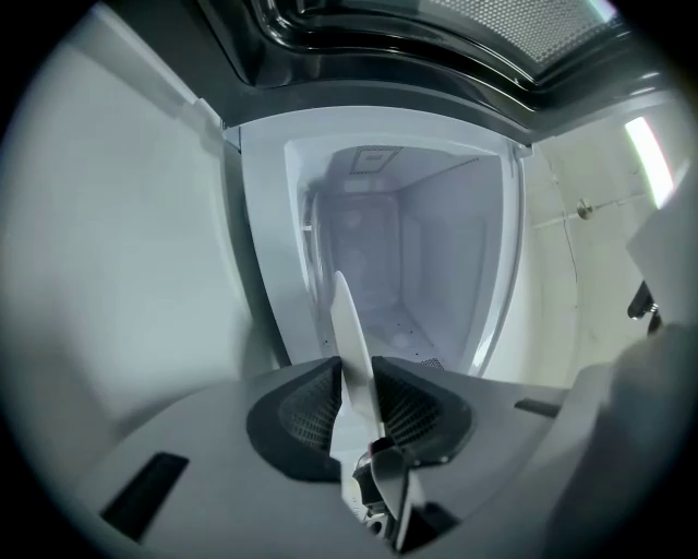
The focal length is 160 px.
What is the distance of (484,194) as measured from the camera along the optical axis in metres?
0.127

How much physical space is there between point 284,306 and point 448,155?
0.676 ft

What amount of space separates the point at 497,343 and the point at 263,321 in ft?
0.871

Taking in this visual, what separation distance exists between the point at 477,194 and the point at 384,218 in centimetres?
23.0

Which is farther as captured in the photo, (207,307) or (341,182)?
(341,182)

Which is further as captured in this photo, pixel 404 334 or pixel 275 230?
pixel 404 334

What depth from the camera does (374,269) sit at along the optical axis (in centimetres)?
38.6

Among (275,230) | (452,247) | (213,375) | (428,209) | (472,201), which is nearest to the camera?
(213,375)

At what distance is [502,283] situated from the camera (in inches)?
5.28

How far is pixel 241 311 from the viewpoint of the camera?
0.103m

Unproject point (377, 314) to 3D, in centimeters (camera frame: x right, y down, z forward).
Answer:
(5.9, 9.0, 37.4)

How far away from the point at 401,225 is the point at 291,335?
32.0 cm

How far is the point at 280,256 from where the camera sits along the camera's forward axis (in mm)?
106

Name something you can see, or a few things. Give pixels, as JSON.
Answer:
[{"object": "plate", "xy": [348, 329]}]

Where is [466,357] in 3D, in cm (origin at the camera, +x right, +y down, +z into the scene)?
(14.9, 10.7, 17.9)

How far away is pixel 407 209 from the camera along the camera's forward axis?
31.7 cm

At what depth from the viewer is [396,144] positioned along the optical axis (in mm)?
103

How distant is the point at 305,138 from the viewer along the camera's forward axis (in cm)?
8.4
